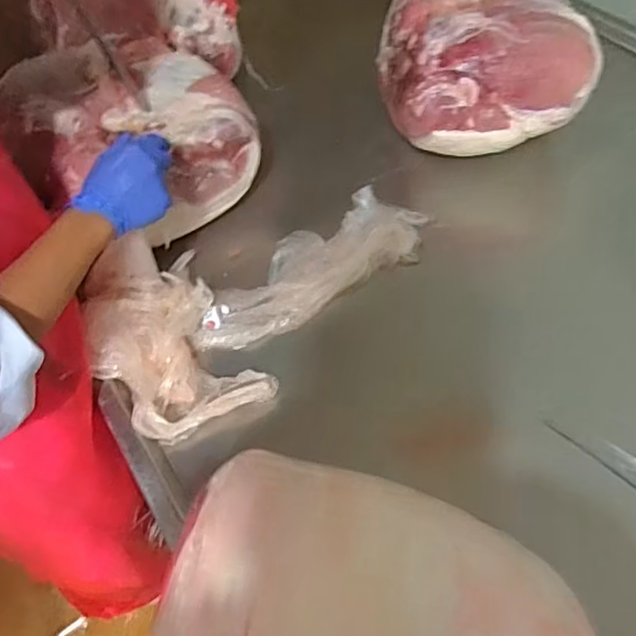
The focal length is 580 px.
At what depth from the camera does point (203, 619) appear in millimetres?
358

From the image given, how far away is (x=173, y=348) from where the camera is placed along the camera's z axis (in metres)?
0.732

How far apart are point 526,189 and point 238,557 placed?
808 millimetres

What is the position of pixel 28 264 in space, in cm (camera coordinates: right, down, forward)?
(-27.8, -5.2, 56.2)

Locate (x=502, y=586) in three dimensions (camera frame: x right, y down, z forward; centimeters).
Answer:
(12.6, 18.3, 39.8)

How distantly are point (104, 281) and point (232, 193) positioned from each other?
0.230 m

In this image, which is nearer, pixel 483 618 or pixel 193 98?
pixel 483 618

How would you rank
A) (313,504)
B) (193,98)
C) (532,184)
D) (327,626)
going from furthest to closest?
(532,184) → (193,98) → (313,504) → (327,626)

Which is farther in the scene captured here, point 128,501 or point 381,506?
point 128,501

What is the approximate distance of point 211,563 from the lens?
1.267 ft

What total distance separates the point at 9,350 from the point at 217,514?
25.4 cm

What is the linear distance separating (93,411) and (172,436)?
106mm

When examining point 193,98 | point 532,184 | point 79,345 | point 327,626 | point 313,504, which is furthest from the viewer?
point 532,184

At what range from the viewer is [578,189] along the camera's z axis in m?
1.102

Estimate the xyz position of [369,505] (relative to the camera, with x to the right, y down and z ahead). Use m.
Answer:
(0.037, 0.135, 0.422)

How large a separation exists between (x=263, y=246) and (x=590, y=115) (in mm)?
739

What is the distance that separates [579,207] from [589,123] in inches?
8.05

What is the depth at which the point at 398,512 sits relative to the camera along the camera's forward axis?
16.49 inches

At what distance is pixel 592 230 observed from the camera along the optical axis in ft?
3.452

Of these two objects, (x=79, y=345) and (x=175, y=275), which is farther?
(x=175, y=275)

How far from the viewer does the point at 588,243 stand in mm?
1033

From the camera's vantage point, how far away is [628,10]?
1187 mm

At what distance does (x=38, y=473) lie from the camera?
0.706 meters
